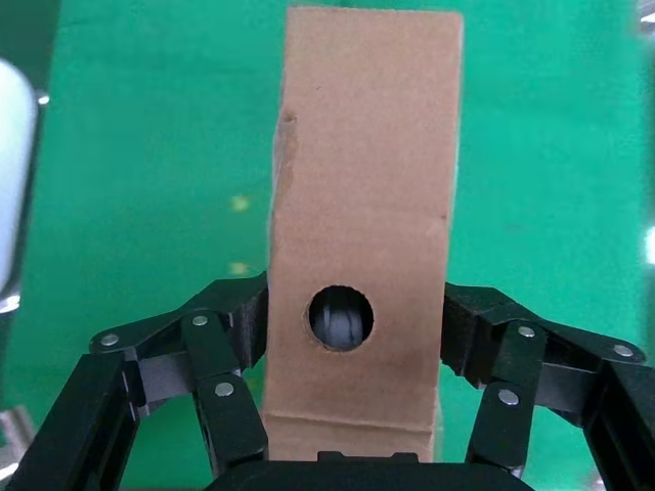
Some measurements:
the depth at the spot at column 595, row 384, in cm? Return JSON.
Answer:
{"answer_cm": 10.5}
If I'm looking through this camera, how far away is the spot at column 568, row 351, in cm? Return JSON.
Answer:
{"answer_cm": 11.0}
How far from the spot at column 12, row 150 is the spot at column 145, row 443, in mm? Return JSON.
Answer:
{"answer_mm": 301}
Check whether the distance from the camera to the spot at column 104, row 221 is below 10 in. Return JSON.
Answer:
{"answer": false}
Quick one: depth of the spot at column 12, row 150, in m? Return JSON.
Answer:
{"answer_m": 0.415}
